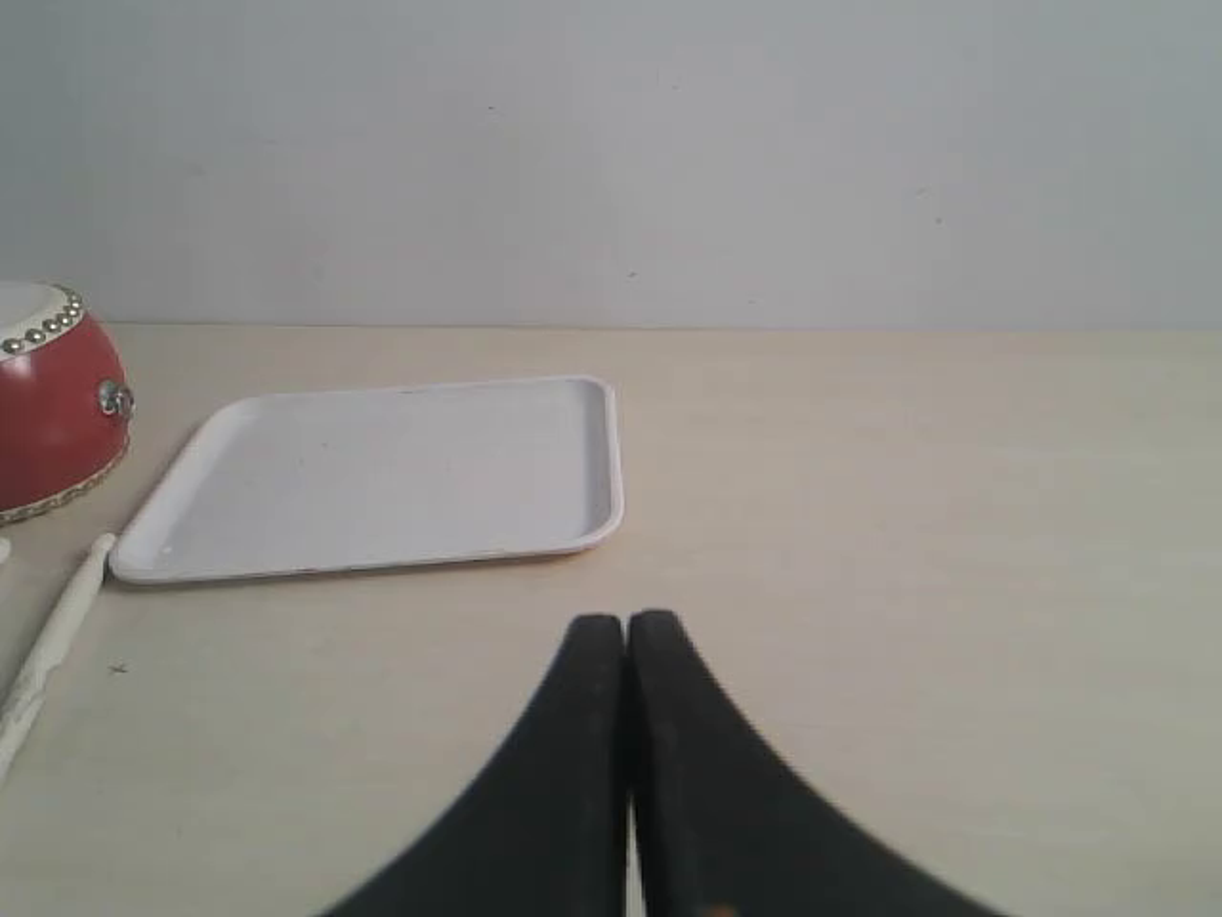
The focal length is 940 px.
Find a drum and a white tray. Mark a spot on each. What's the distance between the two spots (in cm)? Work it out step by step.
Drum: at (65, 400), depth ~ 52.5 cm
White tray: at (319, 482), depth ~ 54.8 cm
Difference across the image ~ 14.1 cm
Depth difference = 54.8 - 52.5 = 2.3 cm
Straight-line distance = sqrt(difference across the image**2 + depth difference**2) = sqrt(14.1**2 + 2.3**2) = 14.3 cm
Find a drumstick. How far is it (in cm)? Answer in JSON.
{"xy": [52, 644], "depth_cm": 44.1}
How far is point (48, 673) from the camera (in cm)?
42.7
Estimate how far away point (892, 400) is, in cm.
60.1
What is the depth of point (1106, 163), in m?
0.60
